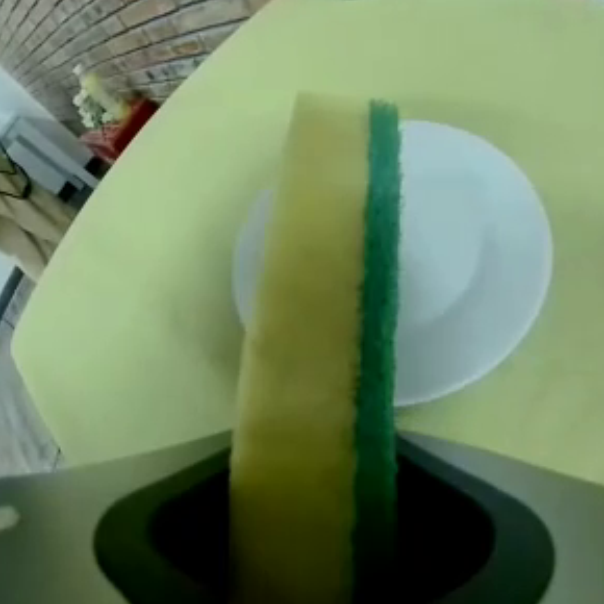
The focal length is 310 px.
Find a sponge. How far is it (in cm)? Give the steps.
Position in the image: (315, 432)
Edges: (240, 388), (392, 391)
Apparent span = √((392 - 240)² + (391 - 388)²) = 152 px
Actual span ≈ 4.2 cm
Depth = focal length · actual span / apparent span = 310 · 4.2 / 152 = 8.6 cm
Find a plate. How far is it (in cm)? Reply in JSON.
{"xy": [477, 240], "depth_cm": 13.8}
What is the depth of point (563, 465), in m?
0.095
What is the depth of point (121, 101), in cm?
83.9
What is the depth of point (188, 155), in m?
0.241
